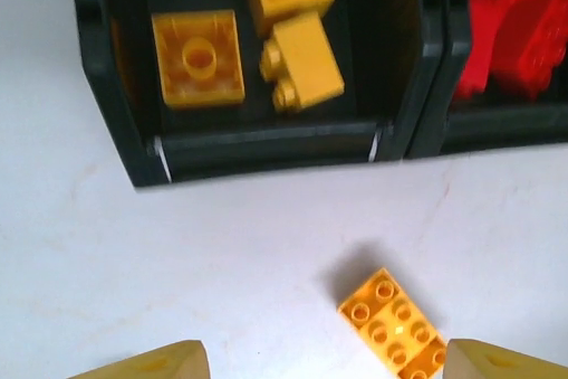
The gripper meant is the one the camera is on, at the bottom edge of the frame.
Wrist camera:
### Find the left/right offset of the yellow plastic lego brick @ (297, 57) relative to the tips of the gripper. Use cm. Reply in plain English.
Approximately 1.1 cm left.

### camera view, up or down, to get the fingers pointed at the yellow plastic lego brick @ (297, 57)
Reply in plain English.
Move the hand up.

### Would the yellow plastic lego brick @ (297, 57) remain out ahead of the end effector after it moves 20 cm forward? Reply YES or NO.
NO.

### Relative to my fingertips, how far to the side is the yellow-orange studded plastic brick @ (388, 322)? Use cm. Reply in plain English.
Estimate: 3.3 cm right.

### From this vantage point, how far off is the yellow-orange studded plastic brick @ (388, 322)? Use cm. Reply in plain English.
Looks like 22.1 cm.

